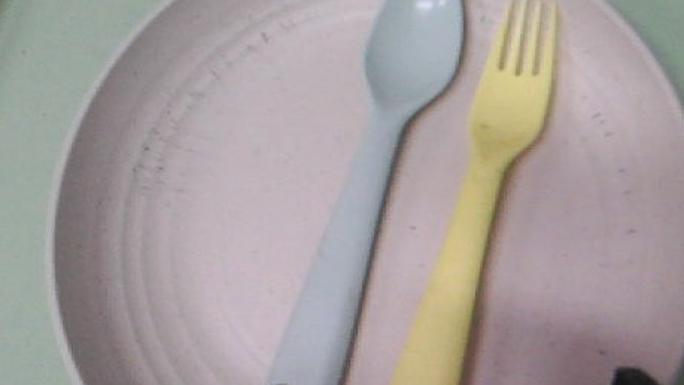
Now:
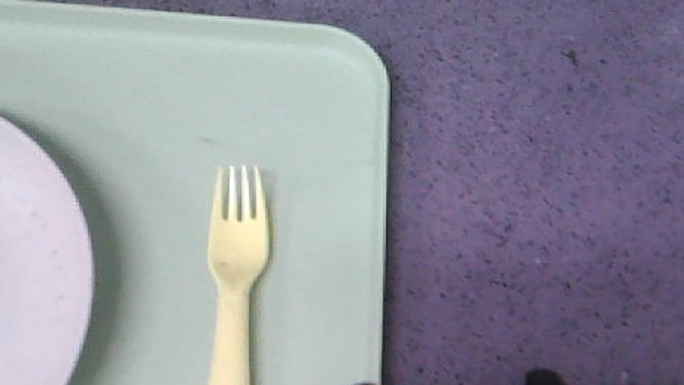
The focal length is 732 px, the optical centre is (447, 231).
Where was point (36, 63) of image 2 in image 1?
out of view
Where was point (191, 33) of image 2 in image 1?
out of view
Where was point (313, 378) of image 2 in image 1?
out of view
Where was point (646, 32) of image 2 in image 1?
out of view
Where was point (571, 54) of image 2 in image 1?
out of view
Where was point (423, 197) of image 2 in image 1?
out of view
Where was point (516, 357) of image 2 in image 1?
out of view
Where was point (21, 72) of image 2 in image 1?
out of view
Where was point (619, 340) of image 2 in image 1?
out of view
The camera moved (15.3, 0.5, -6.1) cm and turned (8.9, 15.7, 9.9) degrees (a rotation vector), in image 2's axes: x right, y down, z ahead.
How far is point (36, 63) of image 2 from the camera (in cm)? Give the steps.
Same point in image 1: out of view, so can't triangulate
Estimated depth ≈ 34.7 cm
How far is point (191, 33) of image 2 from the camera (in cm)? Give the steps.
Same point in image 1: out of view, so can't triangulate
Estimated depth ≈ 36.2 cm
